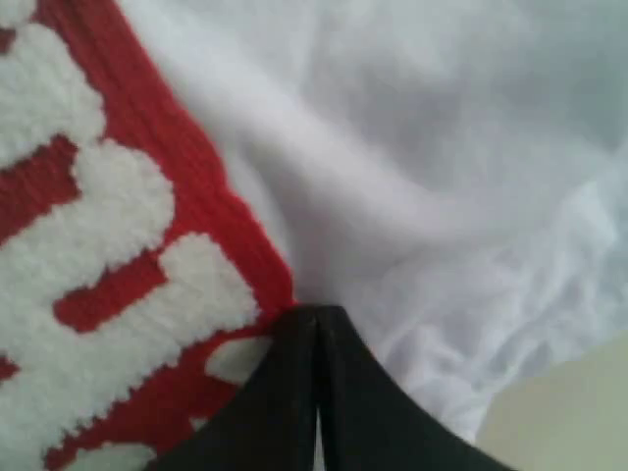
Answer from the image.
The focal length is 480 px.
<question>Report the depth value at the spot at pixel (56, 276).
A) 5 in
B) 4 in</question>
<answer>B</answer>
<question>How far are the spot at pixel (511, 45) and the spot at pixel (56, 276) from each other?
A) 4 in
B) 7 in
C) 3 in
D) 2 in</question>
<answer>A</answer>
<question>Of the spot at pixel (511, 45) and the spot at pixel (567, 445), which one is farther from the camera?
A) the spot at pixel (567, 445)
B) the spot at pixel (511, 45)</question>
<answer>A</answer>
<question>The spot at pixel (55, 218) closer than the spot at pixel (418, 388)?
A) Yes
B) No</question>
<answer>A</answer>
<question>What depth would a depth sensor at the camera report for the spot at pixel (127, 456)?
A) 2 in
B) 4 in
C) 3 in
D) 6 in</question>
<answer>B</answer>
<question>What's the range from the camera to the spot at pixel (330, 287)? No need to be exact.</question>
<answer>5 in.</answer>
